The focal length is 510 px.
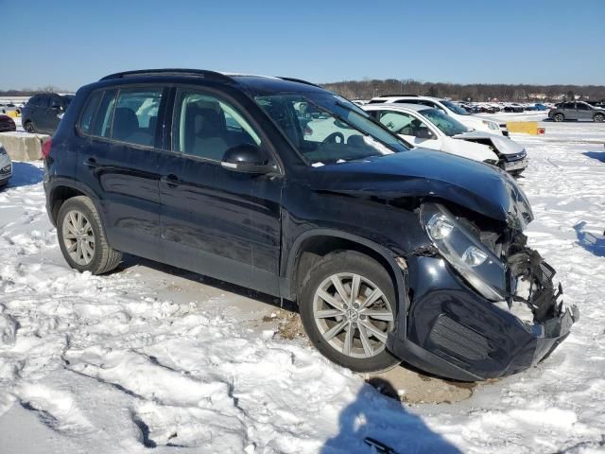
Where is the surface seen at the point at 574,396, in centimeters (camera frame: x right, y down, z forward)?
(168, 105, 315)

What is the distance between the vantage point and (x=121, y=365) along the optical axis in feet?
11.1

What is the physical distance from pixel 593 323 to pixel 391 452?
97.1 inches

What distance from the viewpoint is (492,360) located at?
291 centimetres

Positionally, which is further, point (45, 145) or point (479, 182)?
point (45, 145)

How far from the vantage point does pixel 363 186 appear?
3.24 metres

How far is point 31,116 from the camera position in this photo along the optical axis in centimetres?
2069

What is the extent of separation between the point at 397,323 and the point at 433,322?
8.9 inches

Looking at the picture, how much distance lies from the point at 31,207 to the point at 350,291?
675cm

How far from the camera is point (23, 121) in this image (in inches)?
827

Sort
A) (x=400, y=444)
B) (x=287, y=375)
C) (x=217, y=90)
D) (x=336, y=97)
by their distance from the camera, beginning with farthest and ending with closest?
1. (x=336, y=97)
2. (x=217, y=90)
3. (x=287, y=375)
4. (x=400, y=444)

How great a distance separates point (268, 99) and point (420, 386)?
2.36 metres

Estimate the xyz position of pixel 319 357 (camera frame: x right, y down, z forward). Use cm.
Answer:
(12, 91, 357)

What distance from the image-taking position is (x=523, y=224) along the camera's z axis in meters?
3.55

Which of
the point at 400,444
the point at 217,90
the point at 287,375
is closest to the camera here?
the point at 400,444

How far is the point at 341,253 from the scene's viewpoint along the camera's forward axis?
3.36 m

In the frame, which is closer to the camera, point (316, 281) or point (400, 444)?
point (400, 444)

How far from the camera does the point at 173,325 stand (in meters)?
4.03

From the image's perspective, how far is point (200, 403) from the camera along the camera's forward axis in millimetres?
2988

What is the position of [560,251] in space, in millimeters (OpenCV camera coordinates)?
(3027, 283, 5984)

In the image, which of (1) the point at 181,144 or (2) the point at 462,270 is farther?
(1) the point at 181,144

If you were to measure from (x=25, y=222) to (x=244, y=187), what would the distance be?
4943 millimetres

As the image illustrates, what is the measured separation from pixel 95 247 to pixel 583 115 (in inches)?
1695
